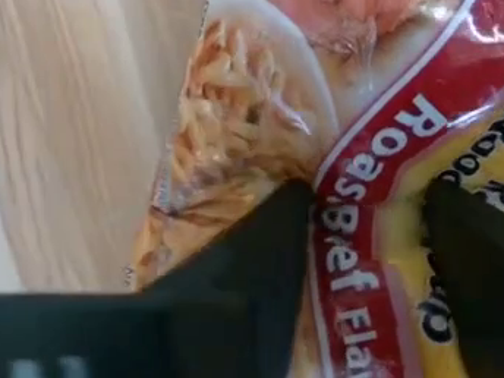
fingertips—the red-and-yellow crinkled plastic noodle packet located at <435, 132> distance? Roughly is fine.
Estimated at 3 cm.

